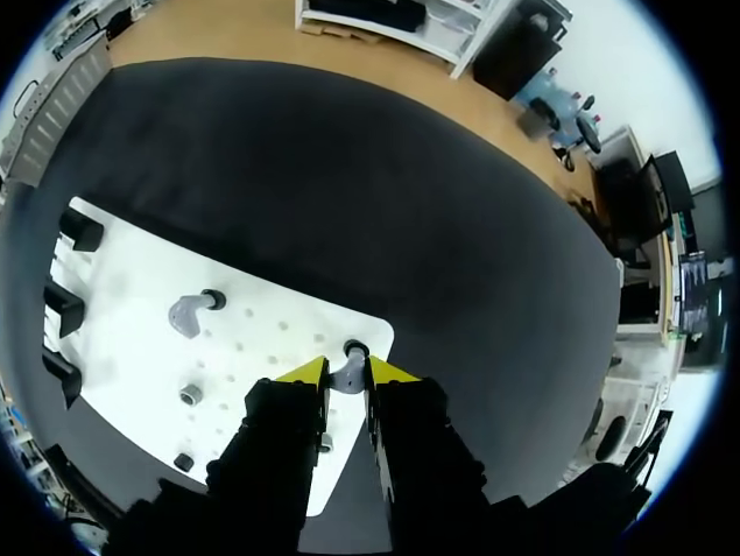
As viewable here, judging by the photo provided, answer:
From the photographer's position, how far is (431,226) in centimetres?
15.6

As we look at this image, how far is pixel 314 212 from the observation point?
0.139 metres

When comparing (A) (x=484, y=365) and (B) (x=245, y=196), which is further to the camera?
(A) (x=484, y=365)

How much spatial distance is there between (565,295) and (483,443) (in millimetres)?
156

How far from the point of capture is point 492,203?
0.171 metres

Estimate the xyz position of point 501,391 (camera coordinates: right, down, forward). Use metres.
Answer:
(0.104, 0.088, 0.159)

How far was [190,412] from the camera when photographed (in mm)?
103

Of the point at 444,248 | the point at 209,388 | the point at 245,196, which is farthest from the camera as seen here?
the point at 444,248

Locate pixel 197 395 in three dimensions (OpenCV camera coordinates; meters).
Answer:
(-0.096, 0.068, 0.102)

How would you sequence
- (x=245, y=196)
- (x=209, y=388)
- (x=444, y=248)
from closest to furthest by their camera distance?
(x=209, y=388) → (x=245, y=196) → (x=444, y=248)

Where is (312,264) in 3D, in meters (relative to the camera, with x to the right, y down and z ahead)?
(-0.032, -0.008, 0.137)

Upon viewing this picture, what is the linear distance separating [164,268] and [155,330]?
3.8 centimetres

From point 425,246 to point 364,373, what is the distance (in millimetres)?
89

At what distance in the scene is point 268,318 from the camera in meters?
0.121

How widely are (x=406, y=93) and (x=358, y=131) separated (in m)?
1.303

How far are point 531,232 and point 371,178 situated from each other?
146mm

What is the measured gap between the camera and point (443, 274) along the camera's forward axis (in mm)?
154

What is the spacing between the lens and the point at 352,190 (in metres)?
0.146

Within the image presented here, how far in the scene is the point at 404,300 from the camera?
0.146 meters

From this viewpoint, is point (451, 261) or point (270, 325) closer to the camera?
point (270, 325)

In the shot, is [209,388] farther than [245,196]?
No

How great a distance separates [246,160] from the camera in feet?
0.434

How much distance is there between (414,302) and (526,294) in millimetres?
103
